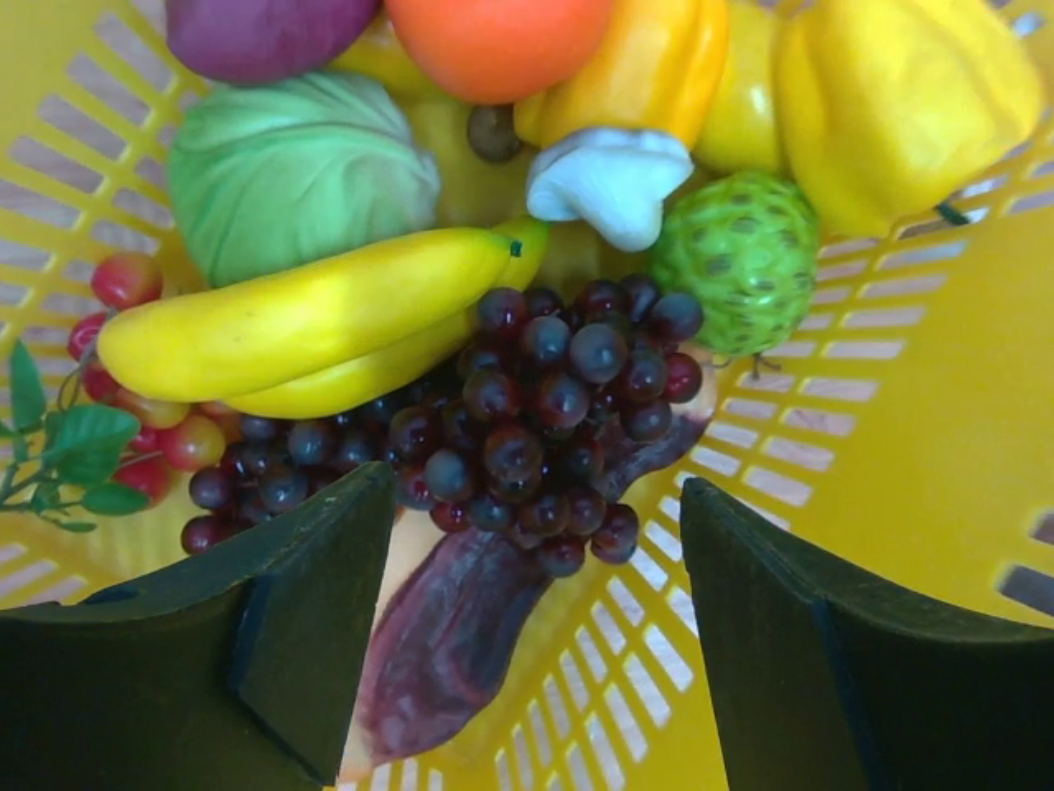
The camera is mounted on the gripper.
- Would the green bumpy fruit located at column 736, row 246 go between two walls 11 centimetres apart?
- yes
